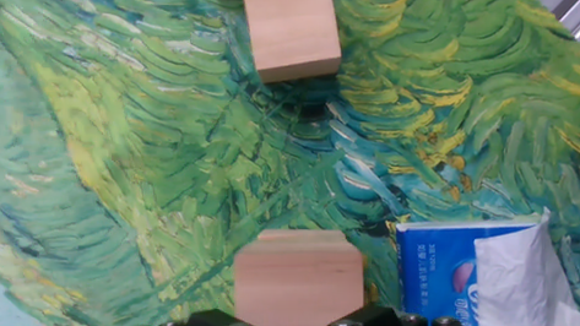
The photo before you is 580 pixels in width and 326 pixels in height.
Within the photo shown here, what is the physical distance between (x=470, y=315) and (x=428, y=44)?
20.7cm

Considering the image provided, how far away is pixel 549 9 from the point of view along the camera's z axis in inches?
17.25

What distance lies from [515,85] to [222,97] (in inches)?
9.10

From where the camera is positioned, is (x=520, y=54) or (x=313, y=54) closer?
(x=313, y=54)

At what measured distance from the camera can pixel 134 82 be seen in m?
0.440

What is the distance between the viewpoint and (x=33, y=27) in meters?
0.443

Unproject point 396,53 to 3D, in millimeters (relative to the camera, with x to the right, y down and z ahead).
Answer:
(85, -87, 437)

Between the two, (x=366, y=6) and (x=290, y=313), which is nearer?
(x=290, y=313)

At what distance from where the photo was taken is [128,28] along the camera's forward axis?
0.442 m

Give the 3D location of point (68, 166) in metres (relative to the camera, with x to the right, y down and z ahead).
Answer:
(-0.173, 0.002, 0.438)

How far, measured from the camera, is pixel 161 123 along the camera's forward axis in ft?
1.438

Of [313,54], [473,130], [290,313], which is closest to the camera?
[290,313]

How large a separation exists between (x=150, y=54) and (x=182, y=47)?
0.026 m

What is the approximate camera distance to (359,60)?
1.436 ft

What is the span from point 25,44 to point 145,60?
9.5cm

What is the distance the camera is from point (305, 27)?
382 millimetres

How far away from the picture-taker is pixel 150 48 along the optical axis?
0.441 metres

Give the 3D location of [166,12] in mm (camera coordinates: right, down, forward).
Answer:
(-98, -119, 441)

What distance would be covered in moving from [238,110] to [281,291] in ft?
0.665

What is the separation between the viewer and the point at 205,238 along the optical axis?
435 mm

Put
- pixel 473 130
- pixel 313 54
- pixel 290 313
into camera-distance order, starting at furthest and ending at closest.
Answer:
1. pixel 473 130
2. pixel 313 54
3. pixel 290 313

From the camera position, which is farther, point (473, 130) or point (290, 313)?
point (473, 130)

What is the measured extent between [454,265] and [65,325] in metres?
0.297
